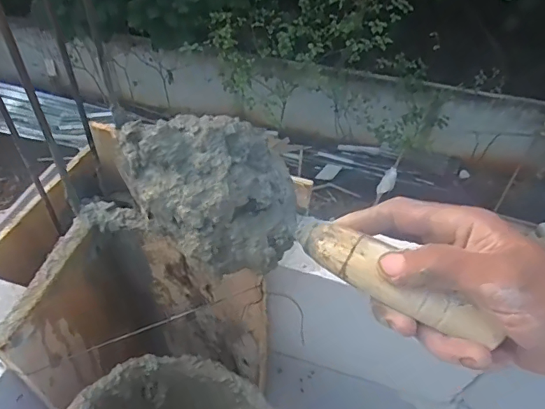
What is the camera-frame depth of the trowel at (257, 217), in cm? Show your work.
Opposite edges: (203, 117), (491, 349)
Real size across the view ≈ 24.4 cm
Apparent size = sqrt((491 - 203)^2 + (349 - 117)^2) = 370 px
Focal length ≈ 470 px
Distance from the camera = focal length * real size / apparent size = 470 * 24.4 / 370 = 31.0 cm
